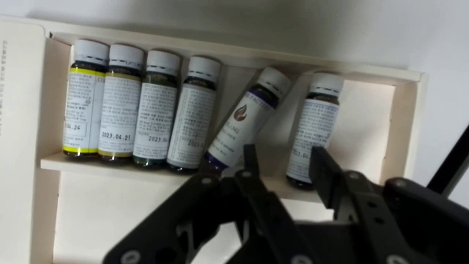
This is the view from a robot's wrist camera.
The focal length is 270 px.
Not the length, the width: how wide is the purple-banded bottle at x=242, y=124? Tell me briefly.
About 2.3 cm.
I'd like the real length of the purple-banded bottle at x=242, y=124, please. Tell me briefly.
Roughly 7.8 cm at its longest.
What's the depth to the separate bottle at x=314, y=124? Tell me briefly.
17.7 cm, roughly.
